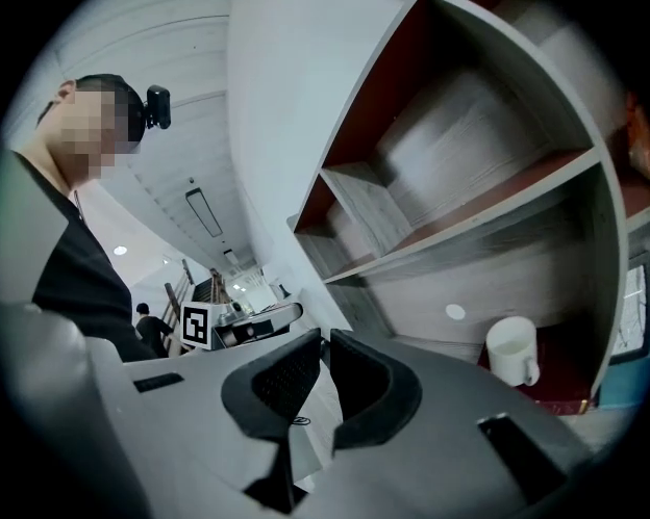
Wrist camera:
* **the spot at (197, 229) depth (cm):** 239
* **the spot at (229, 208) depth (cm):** 248
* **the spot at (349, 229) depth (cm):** 51
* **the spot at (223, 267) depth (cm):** 425
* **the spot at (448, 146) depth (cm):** 18
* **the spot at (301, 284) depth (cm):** 137
